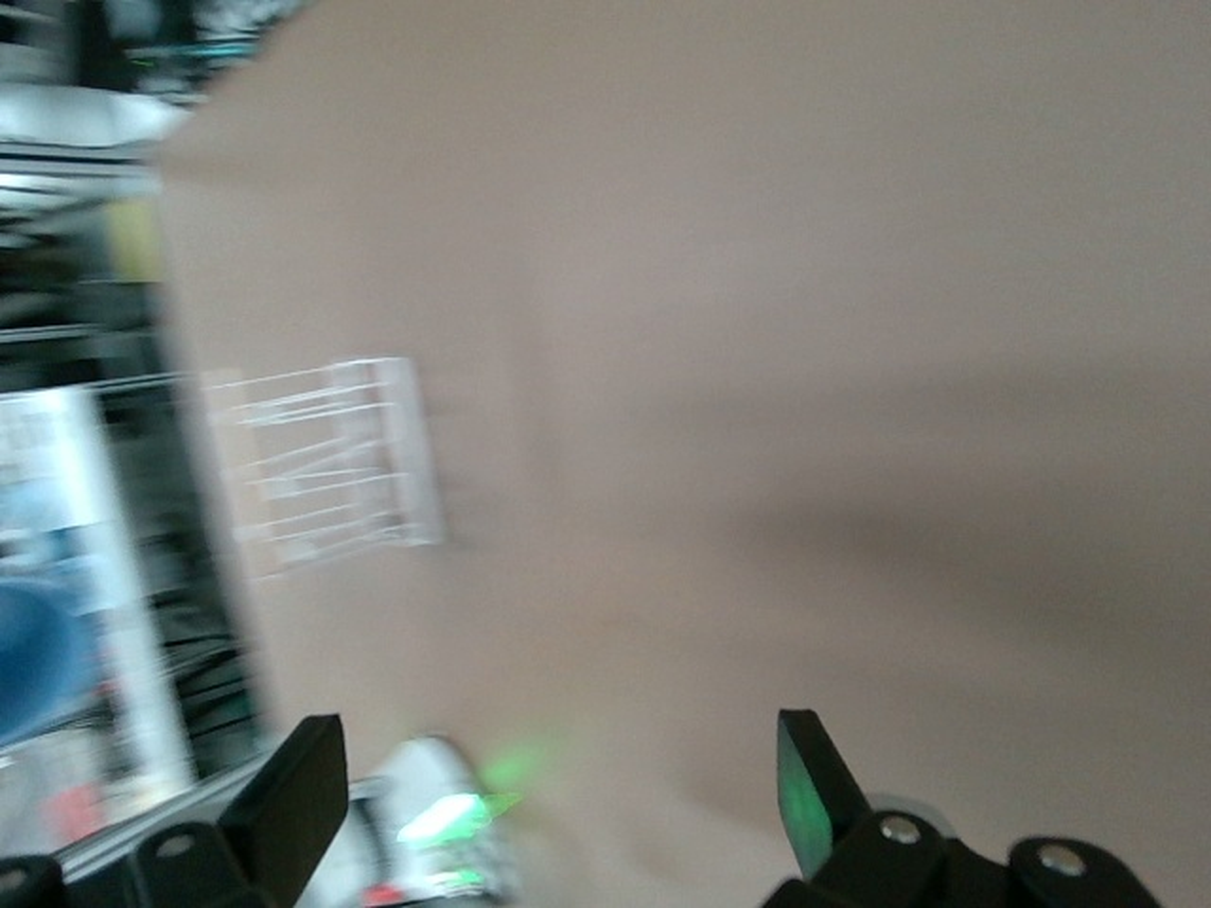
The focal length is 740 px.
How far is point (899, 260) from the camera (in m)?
0.450
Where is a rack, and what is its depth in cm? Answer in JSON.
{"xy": [326, 468], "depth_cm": 107.4}
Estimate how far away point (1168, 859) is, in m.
0.422
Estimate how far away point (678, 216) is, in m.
0.559
